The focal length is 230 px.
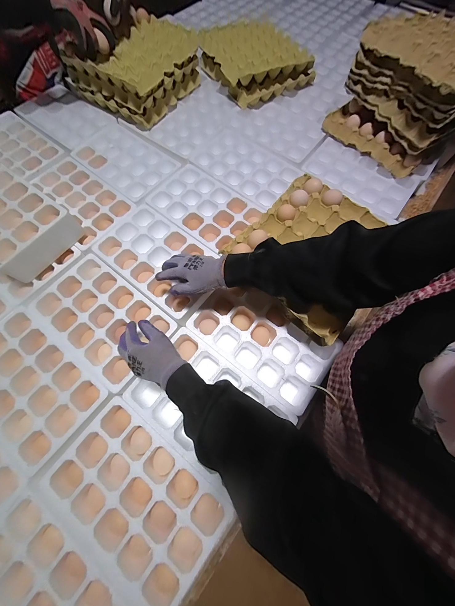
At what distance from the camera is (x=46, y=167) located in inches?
26.45

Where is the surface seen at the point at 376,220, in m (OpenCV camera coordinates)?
(0.326, -0.181, 0.497)

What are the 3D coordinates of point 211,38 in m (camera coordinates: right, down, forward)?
(-0.056, -0.921, 0.788)

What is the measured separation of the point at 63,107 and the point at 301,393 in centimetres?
116.0

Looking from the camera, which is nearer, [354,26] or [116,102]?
[116,102]

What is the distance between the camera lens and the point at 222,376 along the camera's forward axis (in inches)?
20.48

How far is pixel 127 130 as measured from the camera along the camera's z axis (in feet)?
2.402

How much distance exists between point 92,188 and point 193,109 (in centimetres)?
44.8

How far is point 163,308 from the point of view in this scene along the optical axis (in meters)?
0.506

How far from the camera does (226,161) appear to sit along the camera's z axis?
0.678 m

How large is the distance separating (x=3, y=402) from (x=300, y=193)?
2.460ft

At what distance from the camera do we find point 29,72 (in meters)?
0.785

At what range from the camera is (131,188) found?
2.081ft

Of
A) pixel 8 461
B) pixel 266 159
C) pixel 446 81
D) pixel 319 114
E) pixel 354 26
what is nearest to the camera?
pixel 8 461

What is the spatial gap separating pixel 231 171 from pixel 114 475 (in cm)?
77.7

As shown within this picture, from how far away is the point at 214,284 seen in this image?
402 mm

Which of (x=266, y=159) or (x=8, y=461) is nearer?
(x=8, y=461)

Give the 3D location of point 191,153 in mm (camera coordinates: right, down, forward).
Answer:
(-108, -456, 689)

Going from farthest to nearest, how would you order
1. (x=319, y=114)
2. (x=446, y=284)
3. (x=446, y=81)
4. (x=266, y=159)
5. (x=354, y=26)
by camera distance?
(x=354, y=26), (x=319, y=114), (x=266, y=159), (x=446, y=81), (x=446, y=284)

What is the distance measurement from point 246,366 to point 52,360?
1.359 feet

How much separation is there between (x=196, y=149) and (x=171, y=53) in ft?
0.902

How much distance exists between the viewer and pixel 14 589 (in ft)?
1.149
